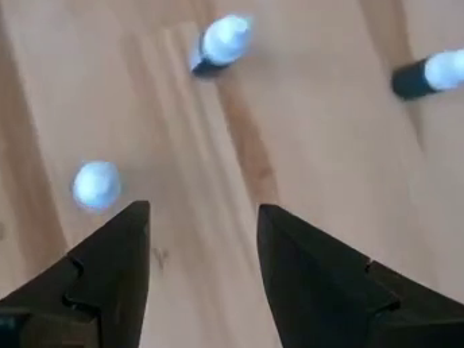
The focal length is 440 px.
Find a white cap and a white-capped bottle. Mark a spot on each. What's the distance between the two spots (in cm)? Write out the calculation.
White cap: at (96, 188), depth ≈ 15.8 cm
White-capped bottle: at (225, 39), depth ≈ 17.4 cm
Difference in the image plane ≈ 7.6 cm
Depth difference = 17.4 − 15.8 = 1.6 cm
Distance = √(difference in the image plane² + depth difference²) = √(7.6² + 1.6²) = 7.8 cm
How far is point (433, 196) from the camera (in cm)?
23.3
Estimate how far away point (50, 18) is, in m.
0.201
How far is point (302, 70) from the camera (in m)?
0.224
